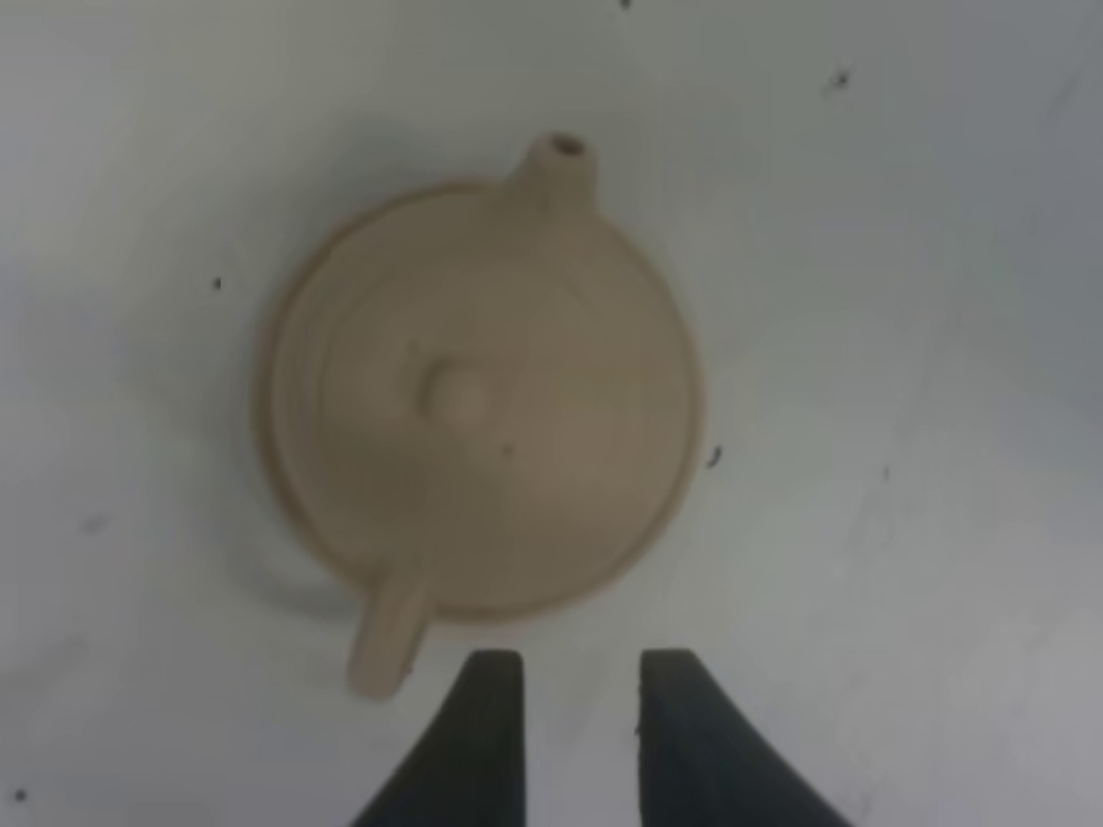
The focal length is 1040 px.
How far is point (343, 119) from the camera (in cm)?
25.7
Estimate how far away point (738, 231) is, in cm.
26.2
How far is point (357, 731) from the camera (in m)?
0.265
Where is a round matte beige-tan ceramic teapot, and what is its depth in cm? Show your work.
Position in the image: (479, 395)
Edge pixels: (284, 504), (671, 300)
Size in pixels = √((671 - 284)² + (504 - 300)²) = 437 px
True size ≈ 10.8 cm
Depth = focal length × true size / size in pixels = 1040 × 10.8 / 437 = 25.7 cm
